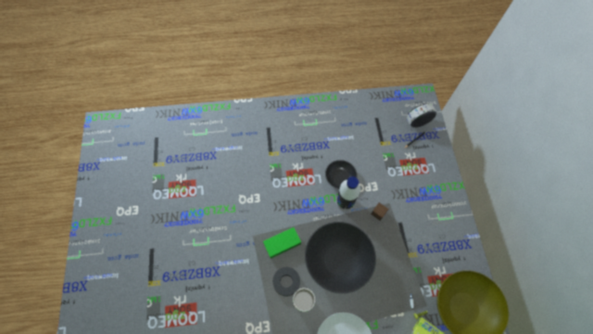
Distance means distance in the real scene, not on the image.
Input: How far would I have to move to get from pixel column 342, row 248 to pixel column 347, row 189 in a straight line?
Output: 175 mm
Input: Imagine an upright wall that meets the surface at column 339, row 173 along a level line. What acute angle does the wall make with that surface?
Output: 88 deg
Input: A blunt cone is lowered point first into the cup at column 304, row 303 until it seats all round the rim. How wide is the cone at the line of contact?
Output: 51 mm
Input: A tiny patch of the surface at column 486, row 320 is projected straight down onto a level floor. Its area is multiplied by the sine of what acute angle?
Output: 58 deg
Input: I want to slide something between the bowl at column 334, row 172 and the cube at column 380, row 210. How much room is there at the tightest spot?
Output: 86 mm
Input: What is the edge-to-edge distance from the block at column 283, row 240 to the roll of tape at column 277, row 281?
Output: 37 mm
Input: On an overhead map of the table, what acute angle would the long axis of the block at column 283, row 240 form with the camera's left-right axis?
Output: 26 deg
